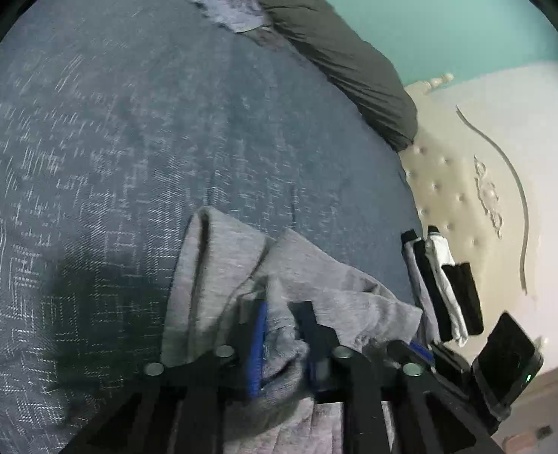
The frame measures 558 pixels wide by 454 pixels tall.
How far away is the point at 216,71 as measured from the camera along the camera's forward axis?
0.240m

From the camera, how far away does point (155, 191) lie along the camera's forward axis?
14.5 cm

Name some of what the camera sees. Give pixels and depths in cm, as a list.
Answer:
- cream headboard [454, 187]: 81.2 cm

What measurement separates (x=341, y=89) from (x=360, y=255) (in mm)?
622

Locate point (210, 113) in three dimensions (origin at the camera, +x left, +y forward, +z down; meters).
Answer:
(0.069, 0.209, -0.116)

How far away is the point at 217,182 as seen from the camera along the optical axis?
0.629 ft

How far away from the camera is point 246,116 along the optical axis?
258 mm

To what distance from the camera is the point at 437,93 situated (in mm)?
929

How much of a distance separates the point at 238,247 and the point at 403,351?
0.521 ft

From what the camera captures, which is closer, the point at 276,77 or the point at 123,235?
the point at 123,235

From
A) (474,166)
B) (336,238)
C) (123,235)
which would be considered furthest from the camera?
(474,166)

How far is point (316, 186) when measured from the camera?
0.331 m

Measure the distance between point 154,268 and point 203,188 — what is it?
76mm

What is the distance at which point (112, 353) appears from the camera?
9.1 cm

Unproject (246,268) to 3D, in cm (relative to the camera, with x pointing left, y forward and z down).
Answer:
(2.0, 13.7, 2.5)

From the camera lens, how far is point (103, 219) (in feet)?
0.364

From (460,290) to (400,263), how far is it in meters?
0.204

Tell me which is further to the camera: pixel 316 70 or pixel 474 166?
pixel 474 166
